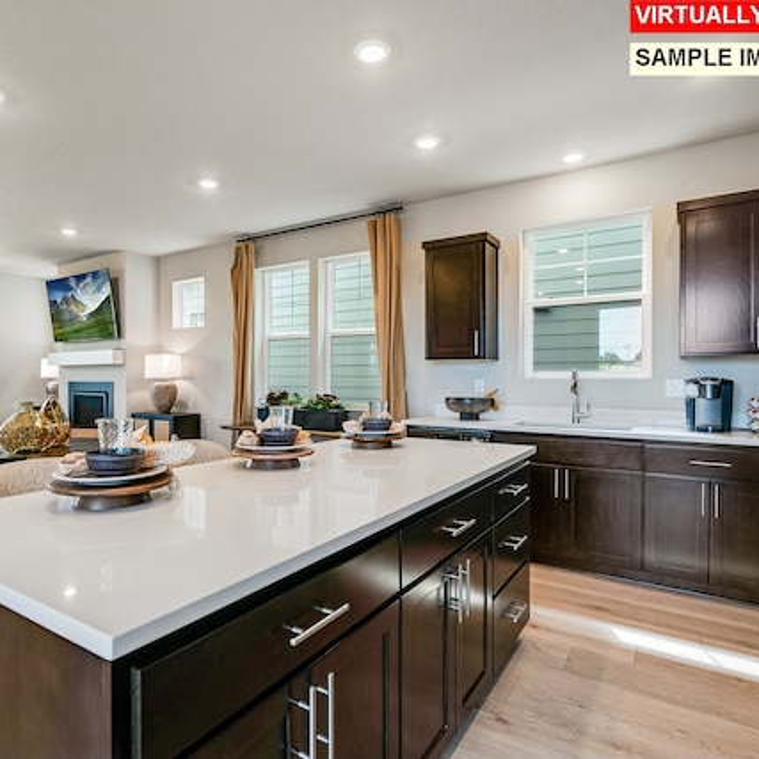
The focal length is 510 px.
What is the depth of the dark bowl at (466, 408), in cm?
399.0
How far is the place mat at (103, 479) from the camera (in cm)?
127.2
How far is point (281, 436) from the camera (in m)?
1.91
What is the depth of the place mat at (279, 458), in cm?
184.5
